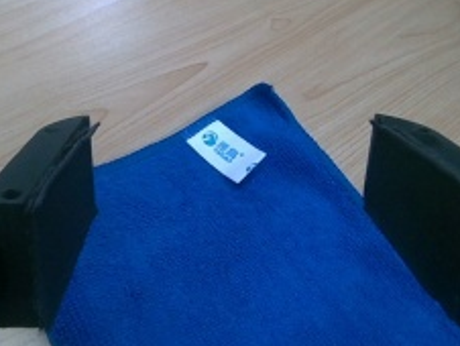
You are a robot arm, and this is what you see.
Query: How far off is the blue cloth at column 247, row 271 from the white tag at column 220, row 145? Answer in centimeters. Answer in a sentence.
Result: The direct distance between the white tag at column 220, row 145 and the blue cloth at column 247, row 271 works out to 6.1 cm.
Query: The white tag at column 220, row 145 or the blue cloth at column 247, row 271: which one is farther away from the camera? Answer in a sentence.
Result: When the white tag at column 220, row 145 and the blue cloth at column 247, row 271 are compared by camera distance, the farther is the white tag.
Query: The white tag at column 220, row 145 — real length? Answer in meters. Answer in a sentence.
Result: Tip to tip, the white tag at column 220, row 145 measures about 0.033 m.
